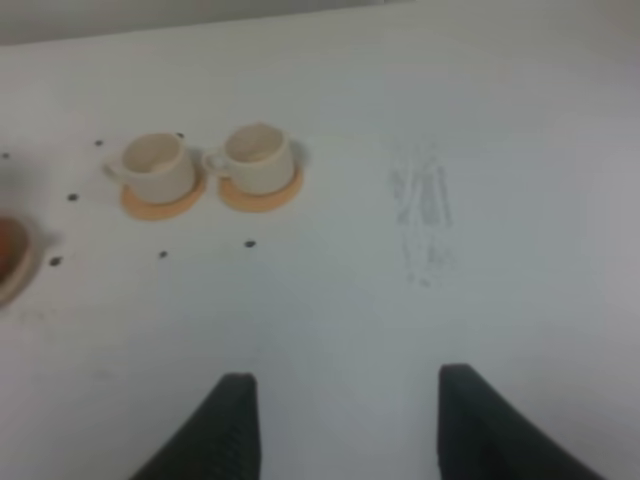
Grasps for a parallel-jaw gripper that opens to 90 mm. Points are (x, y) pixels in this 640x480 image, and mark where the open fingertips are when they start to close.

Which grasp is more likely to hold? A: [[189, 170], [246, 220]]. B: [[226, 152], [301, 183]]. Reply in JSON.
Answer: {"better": "B", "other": "slips"}

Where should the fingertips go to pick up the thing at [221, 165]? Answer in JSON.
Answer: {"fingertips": [[217, 191], [302, 147]]}

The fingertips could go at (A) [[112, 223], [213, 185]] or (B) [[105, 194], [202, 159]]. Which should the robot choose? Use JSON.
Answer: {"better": "B", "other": "slips"}

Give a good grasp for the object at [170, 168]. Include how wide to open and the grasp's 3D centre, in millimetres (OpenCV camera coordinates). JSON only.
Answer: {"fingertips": [[114, 194], [199, 164]], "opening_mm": 76, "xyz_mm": [-137, -56, 517]}

